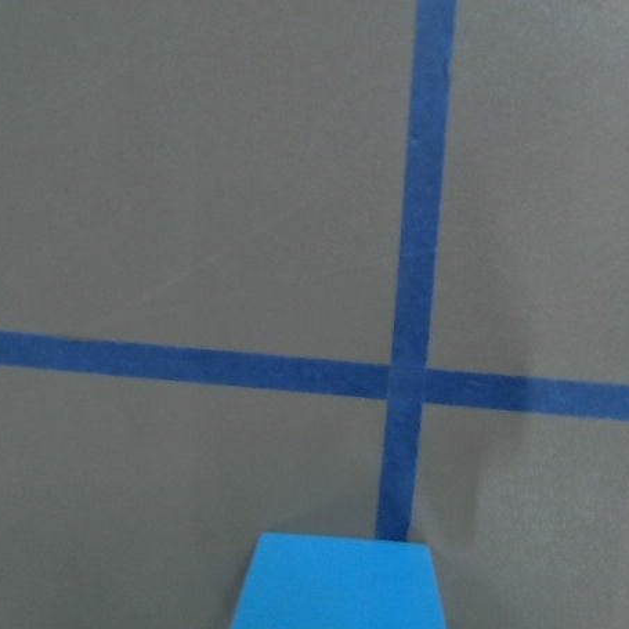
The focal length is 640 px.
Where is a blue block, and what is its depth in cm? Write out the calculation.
Pixel: (325, 600)
Opposite edges: (241, 598), (438, 598)
Span in the image = 438 - 241 = 197 px
Physical span ≈ 4.6 cm
Distance from the camera = focal length × physical span / span in the image = 640 × 4.6 / 197 = 14.9 cm
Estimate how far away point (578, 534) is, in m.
0.183
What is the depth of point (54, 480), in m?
0.191
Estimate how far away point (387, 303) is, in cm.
17.7
